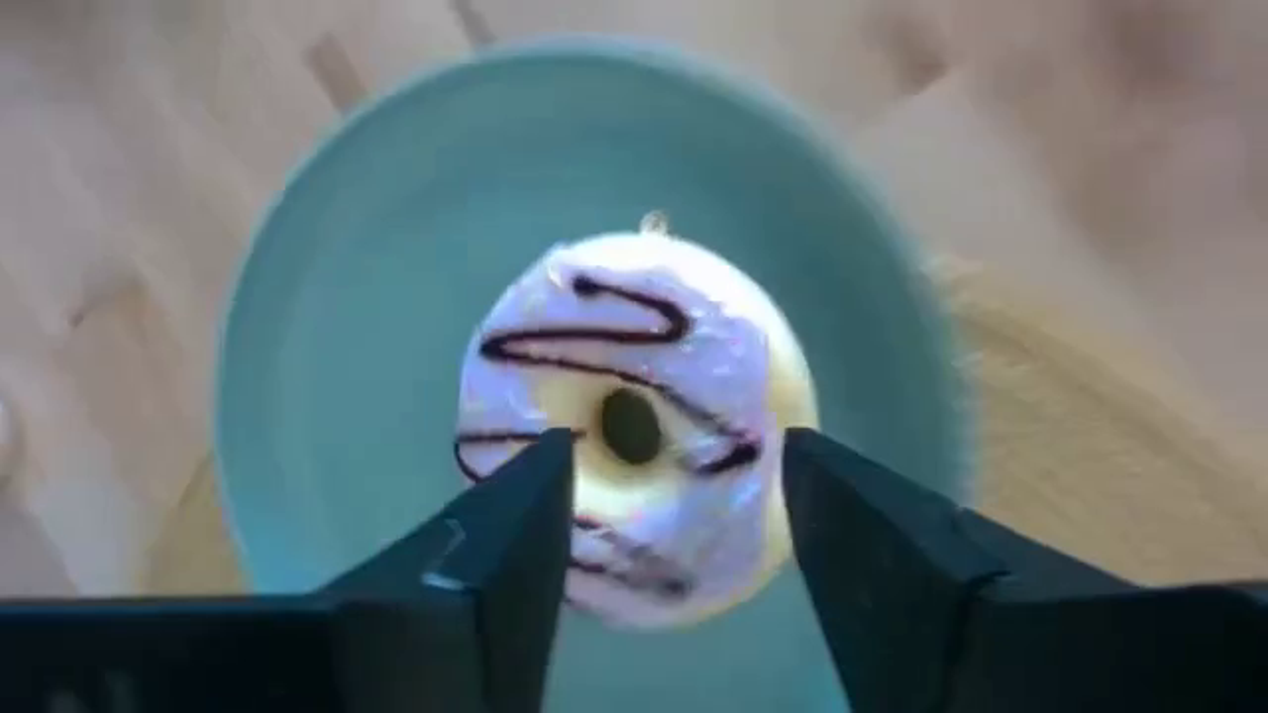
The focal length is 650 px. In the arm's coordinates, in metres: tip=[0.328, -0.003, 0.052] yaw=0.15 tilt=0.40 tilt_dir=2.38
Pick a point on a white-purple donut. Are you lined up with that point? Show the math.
White-purple donut: pixel (631, 426)
Where the gripper would land: (700, 458)
Offset right in the image ≈ -0.013 m
Offset up in the image ≈ 0.005 m
Image right, in the arm's axes = (cos(yaw), sin(yaw)) = (cos(0.15), sin(0.15)) = (0.989, 0.149)
Image up, in the arm's axes = (-sin(yaw), cos(yaw)) = (-0.149, 0.989)
Move = offset right × image right + offset up × image up = -0.013 × (0.989, 0.149) + 0.005 × (-0.149, 0.989) = (-0.014, 0.003) m
Goal = tip + move = (0.328, -0.003) + (-0.014, 0.003) = (0.314, 0.000) m
Distance to move = √((-0.014)² + 0.003²) = 0.014 m
Lined up (within 0.02 m)? 0.014 < 0.02, so yes
